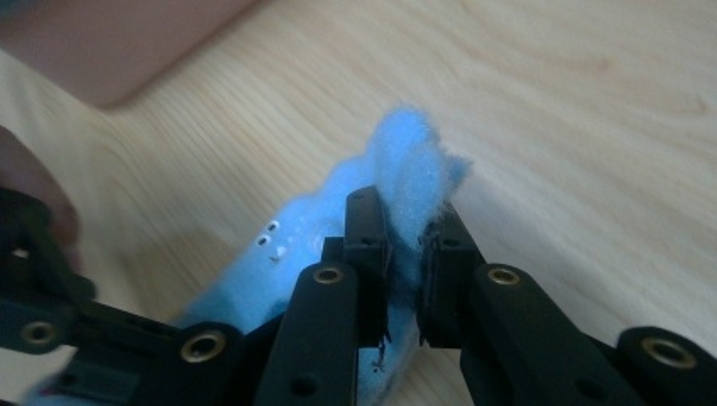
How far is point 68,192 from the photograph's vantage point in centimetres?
22.2

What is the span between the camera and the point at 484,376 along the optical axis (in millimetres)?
64

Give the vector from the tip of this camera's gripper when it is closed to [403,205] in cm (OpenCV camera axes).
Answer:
(0.3, -0.8, -1.7)

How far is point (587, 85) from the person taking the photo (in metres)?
0.17

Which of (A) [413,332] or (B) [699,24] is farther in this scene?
(B) [699,24]

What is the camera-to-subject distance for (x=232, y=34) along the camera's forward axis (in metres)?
0.25

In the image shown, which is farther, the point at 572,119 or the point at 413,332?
the point at 572,119

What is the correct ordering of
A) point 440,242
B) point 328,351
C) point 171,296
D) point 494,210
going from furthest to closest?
point 171,296, point 494,210, point 440,242, point 328,351

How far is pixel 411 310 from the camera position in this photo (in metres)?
0.09

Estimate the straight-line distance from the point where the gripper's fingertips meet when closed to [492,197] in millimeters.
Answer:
68

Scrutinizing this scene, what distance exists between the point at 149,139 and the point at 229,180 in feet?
0.23

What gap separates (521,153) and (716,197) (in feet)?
0.23

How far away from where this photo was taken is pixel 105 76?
0.23 metres

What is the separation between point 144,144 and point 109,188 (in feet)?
0.11

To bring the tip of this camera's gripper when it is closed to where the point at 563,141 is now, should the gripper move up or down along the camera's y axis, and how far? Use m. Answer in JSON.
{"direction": "up", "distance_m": 0.036}

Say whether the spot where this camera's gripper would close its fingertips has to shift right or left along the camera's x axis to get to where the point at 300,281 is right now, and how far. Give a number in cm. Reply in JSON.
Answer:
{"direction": "left", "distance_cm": 2.0}

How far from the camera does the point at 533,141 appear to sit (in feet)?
0.54

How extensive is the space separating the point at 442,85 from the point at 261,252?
127mm

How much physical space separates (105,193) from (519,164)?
0.744 feet

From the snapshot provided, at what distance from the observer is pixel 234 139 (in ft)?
0.68

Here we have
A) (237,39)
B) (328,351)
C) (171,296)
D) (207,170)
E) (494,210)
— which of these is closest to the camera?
(328,351)

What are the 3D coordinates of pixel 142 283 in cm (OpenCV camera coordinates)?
(-10.7, 4.0, 18.2)

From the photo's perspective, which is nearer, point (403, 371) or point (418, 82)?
point (403, 371)

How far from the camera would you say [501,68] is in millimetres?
185

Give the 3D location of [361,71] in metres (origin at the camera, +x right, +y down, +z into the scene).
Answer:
(0.002, -0.075, 0.207)

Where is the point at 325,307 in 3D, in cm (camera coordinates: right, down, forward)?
(-0.5, 1.8, 6.4)
